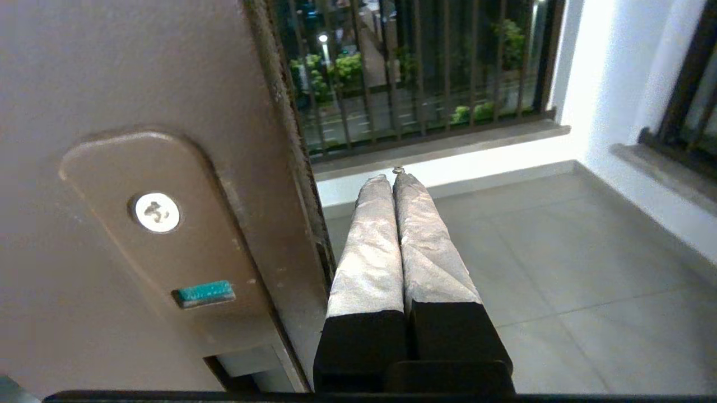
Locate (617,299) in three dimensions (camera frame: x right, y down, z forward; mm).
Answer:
(935, 329, 1298)

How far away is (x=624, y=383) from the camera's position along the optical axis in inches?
42.29

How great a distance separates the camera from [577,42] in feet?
5.434

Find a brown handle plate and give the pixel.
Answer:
(112, 168)

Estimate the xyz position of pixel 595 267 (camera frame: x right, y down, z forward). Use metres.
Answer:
(0.934, 0.232, 1.418)

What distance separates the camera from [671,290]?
50.90 inches

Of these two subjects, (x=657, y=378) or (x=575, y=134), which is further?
(x=575, y=134)

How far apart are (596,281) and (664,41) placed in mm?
989

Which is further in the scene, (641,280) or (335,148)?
(335,148)

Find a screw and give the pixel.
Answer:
(157,212)

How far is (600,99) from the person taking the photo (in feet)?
5.602

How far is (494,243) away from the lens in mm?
1579

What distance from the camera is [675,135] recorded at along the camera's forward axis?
4.845 feet

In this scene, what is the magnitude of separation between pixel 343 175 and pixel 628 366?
53.08 inches

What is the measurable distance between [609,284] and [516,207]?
0.511 meters

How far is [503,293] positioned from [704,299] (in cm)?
66.0

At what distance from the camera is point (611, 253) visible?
4.790 ft

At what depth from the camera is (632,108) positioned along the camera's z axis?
1570 millimetres
